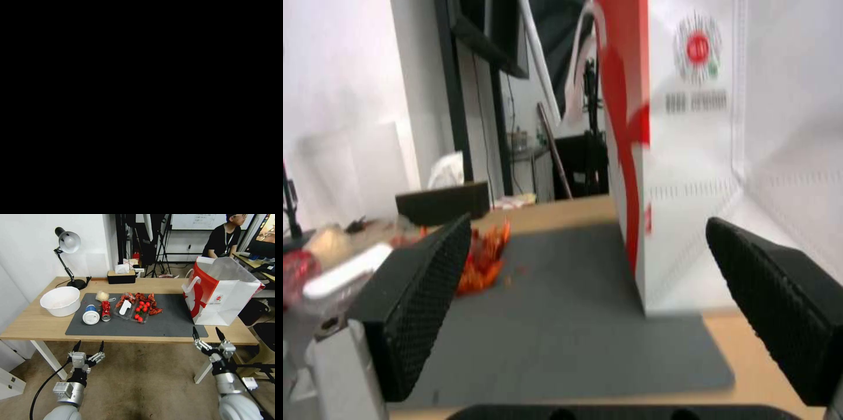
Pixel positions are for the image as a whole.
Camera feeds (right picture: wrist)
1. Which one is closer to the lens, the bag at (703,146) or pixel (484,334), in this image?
bag at (703,146)
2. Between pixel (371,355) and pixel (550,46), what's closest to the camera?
pixel (371,355)
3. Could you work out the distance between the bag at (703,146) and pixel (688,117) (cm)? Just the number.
2.5
